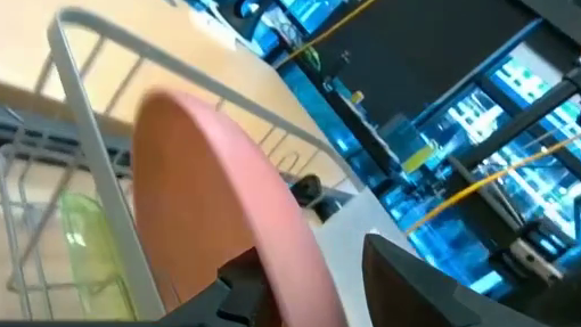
[request] Which object lies further away from the lens, the spot at x=3, y=8 or the spot at x=122, y=251?
[reply] spot at x=3, y=8
[request] How do the spot at x=309, y=313 and the spot at x=79, y=229 compare, which is closer to the camera?
[reply] spot at x=309, y=313
[request] Based on this photo, what's the distance between the spot at x=98, y=172 and the spot at x=79, y=229 (millimetres)? Roughly is fine.
[reply] 172
[request] Tell me which of the spot at x=464, y=99 and the spot at x=133, y=262 sits nearer to the lens.
[reply] spot at x=133, y=262
[request] How far into the scene is the spot at x=98, y=172, counting from the camera (millimetres)? Roughly is fine.
[reply] 129
[request] Checking: how far is the spot at x=464, y=99 from the spot at x=133, y=262 (millimetres)? Roughly is fine.
[reply] 3389
